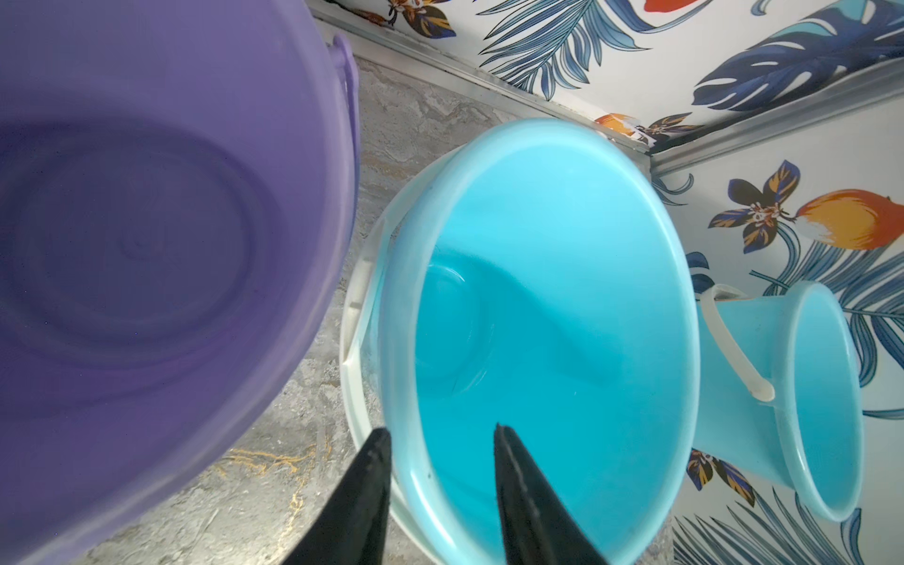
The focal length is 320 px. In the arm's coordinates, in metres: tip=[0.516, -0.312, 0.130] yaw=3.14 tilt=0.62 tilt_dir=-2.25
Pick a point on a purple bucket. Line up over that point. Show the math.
Purple bucket: at (146, 220)
Where the gripper would land: (425, 423)
Offset right in the image ≈ -0.138 m
Offset up in the image ≈ 0.085 m
Image right, in the arm's axes = (cos(yaw), sin(yaw)) = (cos(3.14), sin(3.14)) = (-1.000, 0.002)
Image up, in the arm's axes = (-sin(yaw), cos(yaw)) = (-0.002, -1.000)
Move = offset right × image right + offset up × image up = -0.138 × (-1.000, 0.002) + 0.085 × (-0.002, -1.000) = (0.138, -0.085) m
New position = tip + move = (0.516, -0.312) + (0.138, -0.085) = (0.654, -0.397) m
Length of the move = √(0.138² + (-0.085)²) = 0.162 m
Lined up already (within 0.02 m)? 0.162 ≥ 0.02, so no
